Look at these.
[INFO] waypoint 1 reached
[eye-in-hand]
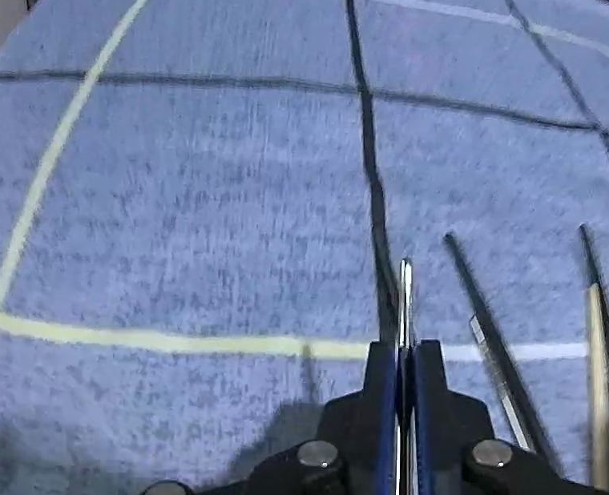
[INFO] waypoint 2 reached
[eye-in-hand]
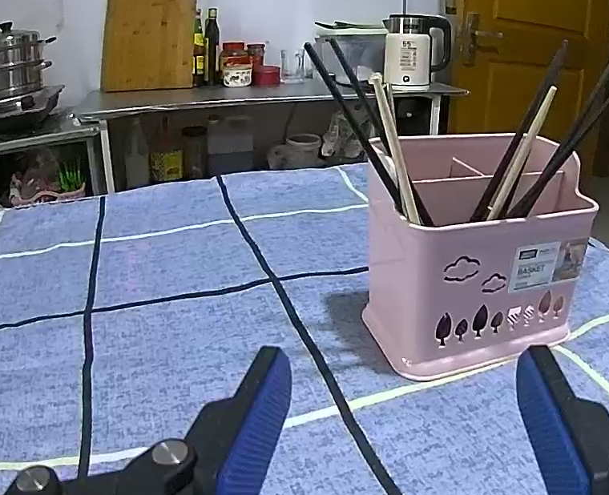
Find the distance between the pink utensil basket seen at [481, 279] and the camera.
approx. 0.289m
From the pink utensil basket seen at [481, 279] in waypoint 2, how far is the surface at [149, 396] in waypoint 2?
approx. 0.225m
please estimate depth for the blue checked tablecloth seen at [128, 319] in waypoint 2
approx. 0.378m
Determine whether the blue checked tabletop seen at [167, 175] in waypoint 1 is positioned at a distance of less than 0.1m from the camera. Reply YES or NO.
NO
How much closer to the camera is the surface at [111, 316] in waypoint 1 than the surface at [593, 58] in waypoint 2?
1.507m
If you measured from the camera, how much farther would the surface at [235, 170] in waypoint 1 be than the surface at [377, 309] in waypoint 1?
approx. 0.034m
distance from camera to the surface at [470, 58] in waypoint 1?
approx. 0.321m
